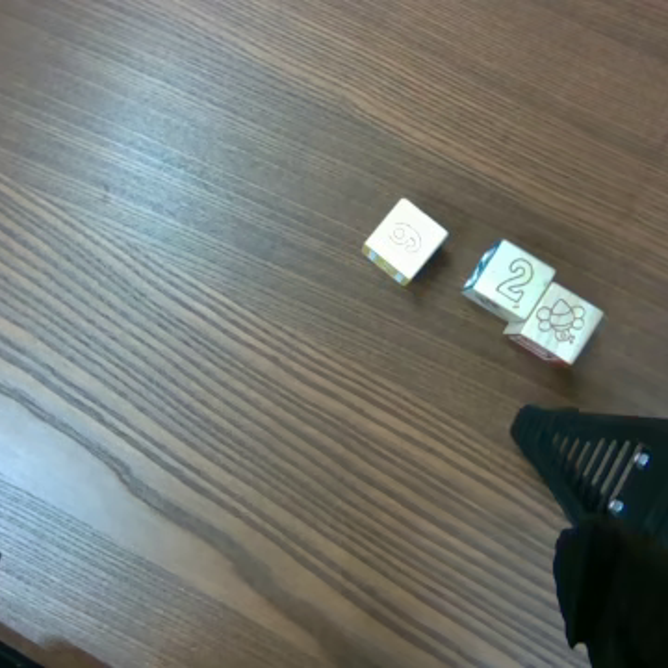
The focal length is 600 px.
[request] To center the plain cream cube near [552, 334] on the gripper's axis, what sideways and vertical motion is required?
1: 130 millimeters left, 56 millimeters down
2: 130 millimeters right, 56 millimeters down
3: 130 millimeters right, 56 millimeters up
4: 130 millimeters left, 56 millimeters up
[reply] 2
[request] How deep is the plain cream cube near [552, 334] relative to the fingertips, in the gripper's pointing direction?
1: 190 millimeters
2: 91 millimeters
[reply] 1
